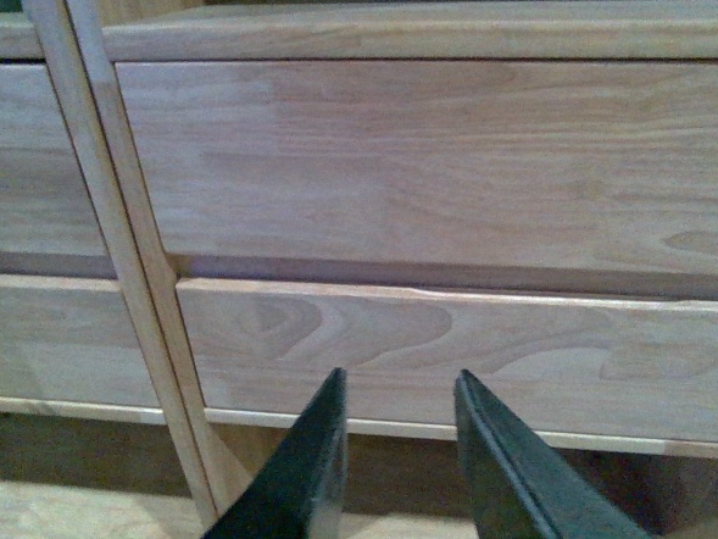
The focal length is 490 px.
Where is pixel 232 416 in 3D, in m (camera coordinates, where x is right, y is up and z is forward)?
(-0.118, -0.137, 0.450)

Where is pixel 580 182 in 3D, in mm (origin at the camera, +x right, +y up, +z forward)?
(134, 53, 293)

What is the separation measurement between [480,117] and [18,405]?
50.0 cm

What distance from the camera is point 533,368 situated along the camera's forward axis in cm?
37.8

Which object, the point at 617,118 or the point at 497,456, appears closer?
the point at 497,456

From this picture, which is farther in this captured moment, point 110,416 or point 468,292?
point 110,416

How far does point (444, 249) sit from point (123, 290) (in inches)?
9.79

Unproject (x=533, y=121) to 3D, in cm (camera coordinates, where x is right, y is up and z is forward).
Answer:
(10.0, 8.5, 27.7)

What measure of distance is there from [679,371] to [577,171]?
0.19 m

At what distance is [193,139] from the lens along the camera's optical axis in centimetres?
30.7

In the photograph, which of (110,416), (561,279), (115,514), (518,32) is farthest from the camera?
(115,514)

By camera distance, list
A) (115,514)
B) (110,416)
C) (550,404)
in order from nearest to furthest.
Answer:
(550,404) < (110,416) < (115,514)

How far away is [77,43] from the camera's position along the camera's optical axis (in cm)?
28.4

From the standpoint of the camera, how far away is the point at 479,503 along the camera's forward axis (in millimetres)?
84

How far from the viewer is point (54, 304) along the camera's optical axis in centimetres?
39.7

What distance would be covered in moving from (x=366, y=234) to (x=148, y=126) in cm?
15.5

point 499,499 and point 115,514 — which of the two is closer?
point 499,499

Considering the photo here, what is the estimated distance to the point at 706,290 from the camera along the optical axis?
0.33 metres

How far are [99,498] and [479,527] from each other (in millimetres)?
882

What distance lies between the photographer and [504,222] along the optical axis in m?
0.31

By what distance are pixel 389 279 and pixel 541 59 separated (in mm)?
172

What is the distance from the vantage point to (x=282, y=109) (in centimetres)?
29.0

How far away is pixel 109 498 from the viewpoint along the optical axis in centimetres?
77.4
